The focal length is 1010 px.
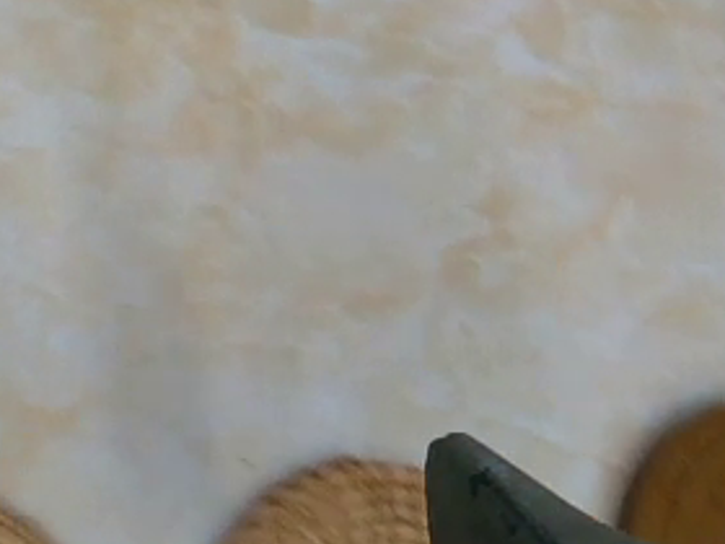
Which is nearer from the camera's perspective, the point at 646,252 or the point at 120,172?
the point at 120,172

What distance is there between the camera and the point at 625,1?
0.389 meters

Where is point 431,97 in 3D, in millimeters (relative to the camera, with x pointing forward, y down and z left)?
(345, -57, -21)

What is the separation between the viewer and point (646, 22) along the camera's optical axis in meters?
0.390

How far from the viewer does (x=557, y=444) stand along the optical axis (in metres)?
0.327

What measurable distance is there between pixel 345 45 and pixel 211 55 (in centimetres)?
4.6

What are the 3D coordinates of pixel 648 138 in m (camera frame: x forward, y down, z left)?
(0.375, -0.046, -0.098)

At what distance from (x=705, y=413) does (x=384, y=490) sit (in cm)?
11.3

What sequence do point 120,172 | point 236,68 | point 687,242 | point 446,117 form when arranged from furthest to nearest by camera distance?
point 687,242 → point 446,117 → point 236,68 → point 120,172

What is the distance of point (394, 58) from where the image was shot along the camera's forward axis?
13.51 inches

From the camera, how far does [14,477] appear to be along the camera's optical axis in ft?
0.845

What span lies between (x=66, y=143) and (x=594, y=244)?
0.177 metres

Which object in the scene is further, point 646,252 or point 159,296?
point 646,252

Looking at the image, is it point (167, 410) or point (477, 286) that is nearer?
point (167, 410)

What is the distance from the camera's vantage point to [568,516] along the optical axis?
11.2 centimetres

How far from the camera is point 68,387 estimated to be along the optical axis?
0.270 metres

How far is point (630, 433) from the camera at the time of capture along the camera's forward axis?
33.8cm

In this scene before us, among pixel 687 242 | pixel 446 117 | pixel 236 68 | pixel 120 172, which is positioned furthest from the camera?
pixel 687 242

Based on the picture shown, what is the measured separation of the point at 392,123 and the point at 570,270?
0.250ft

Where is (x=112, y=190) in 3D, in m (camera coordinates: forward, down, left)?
(0.291, -0.024, 0.073)

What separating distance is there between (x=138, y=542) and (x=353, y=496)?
63mm

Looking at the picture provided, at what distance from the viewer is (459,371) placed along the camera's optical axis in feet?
1.051

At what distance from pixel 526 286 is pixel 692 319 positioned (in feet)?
0.206
